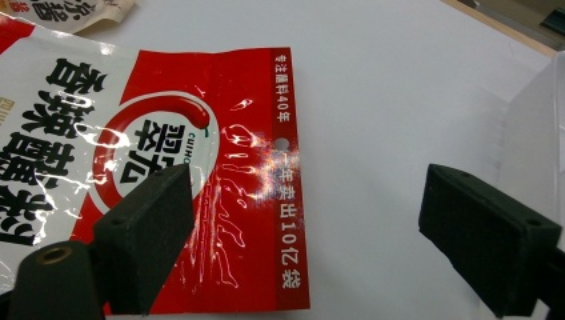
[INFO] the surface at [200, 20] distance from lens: 8.9 in
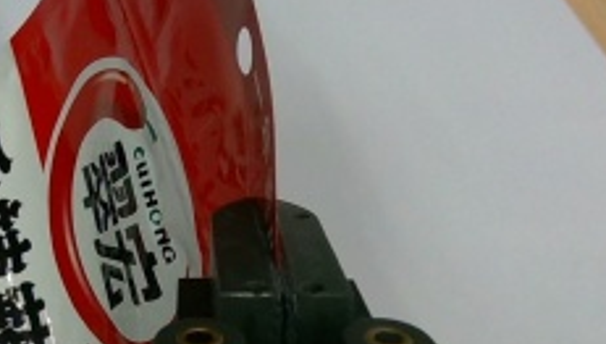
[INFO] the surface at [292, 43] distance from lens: 11.2 in
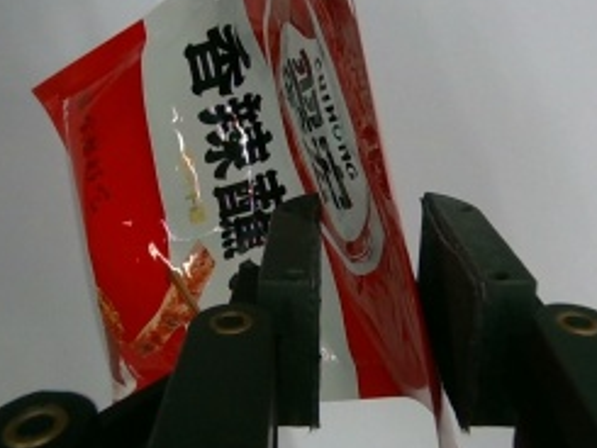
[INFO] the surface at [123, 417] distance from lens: 2.6 in
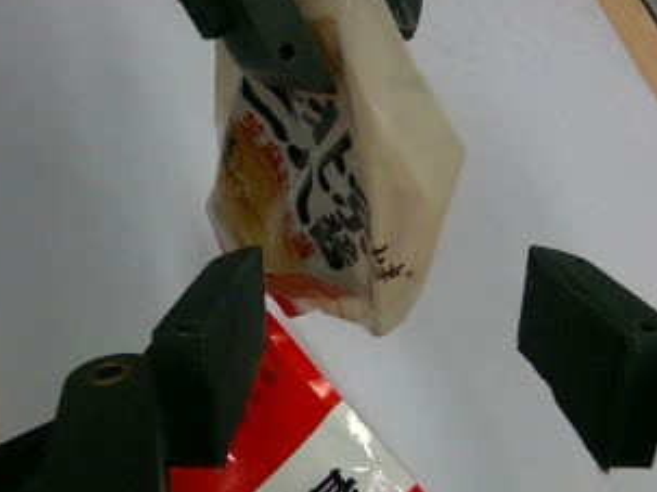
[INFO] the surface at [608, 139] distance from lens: 14.2 in
